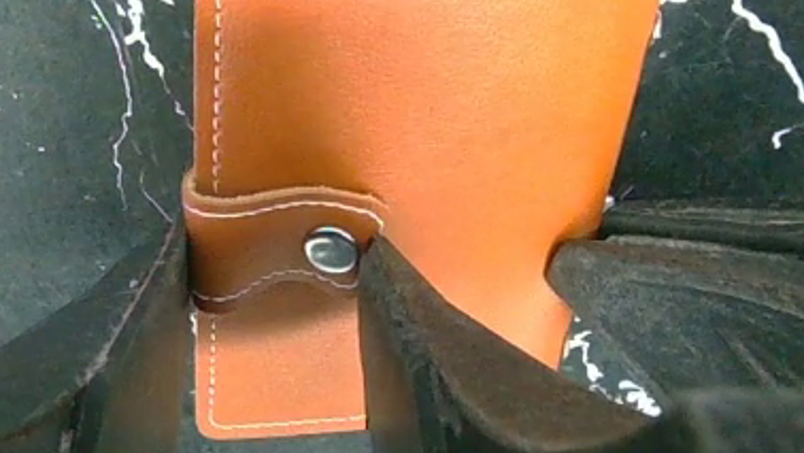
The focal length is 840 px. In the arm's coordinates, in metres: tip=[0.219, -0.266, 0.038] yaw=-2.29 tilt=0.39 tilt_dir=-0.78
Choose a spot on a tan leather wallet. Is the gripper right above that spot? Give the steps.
Tan leather wallet: pixel (420, 86)
Spot straight below the gripper: (274, 252)
Error right in the image: about 0.024 m
Error up in the image: about 0.032 m
Image right, in the arm's axes = (cos(yaw), sin(yaw)) = (cos(-2.29), sin(-2.29)) = (-0.659, -0.752)
Image up, in the arm's axes = (-sin(yaw), cos(yaw)) = (0.752, -0.659)
Move = error right * image right + error up * image up = 0.024 * (-0.659, -0.752) + 0.032 * (0.752, -0.659) = (0.008, -0.039) m
New position = tip + move = (0.219, -0.266) + (0.008, -0.039) = (0.227, -0.305) m
Length of the move = sqrt(0.008^2 + (-0.039)^2) = 0.040 m
Lined up (within 0.02 m)? 0.040 >= 0.02, so no
